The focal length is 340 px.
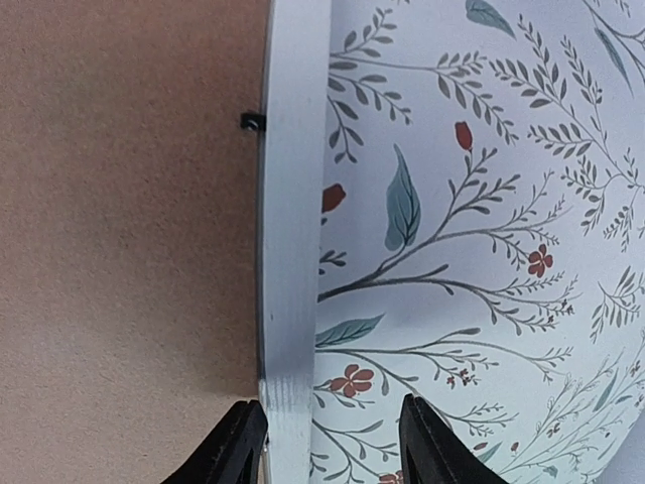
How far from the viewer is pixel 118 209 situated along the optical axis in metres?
0.086

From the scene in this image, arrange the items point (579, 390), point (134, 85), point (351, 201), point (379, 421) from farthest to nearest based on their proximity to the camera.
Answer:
point (579, 390)
point (379, 421)
point (351, 201)
point (134, 85)

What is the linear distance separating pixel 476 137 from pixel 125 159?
111mm

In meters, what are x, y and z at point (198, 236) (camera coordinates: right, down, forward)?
(-0.035, -0.001, 0.092)

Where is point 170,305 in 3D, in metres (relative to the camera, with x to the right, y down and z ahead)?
(-0.046, 0.019, 0.095)

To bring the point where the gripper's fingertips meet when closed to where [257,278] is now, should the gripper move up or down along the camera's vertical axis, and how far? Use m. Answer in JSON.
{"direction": "up", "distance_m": 0.041}

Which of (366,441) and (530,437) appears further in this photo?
(530,437)

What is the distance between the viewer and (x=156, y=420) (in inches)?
4.11

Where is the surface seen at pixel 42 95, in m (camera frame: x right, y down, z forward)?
(-0.086, -0.044, 0.074)

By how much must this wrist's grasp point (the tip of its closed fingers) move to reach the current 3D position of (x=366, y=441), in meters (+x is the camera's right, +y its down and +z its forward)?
(0.017, 0.034, 0.037)

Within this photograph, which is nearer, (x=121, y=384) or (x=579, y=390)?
(x=121, y=384)

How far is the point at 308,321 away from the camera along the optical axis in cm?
10.4

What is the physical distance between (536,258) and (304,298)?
9.6 centimetres

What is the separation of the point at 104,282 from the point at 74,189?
0.098 ft

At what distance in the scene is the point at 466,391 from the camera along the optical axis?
0.133 m

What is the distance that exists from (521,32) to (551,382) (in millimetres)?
168

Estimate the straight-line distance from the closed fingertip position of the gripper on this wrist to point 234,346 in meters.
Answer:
0.036

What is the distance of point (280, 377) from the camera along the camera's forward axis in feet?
0.348

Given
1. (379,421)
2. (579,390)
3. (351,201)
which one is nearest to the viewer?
(351,201)

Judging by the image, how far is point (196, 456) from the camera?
63mm

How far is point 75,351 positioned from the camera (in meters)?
0.092

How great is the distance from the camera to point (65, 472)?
4.05 inches

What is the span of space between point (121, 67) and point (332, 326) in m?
0.105

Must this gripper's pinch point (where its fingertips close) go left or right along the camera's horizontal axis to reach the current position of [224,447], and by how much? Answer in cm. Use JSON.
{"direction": "left", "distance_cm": 2.5}

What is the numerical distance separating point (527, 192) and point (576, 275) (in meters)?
0.055

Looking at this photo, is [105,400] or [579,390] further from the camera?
[579,390]

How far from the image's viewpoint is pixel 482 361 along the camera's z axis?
130mm
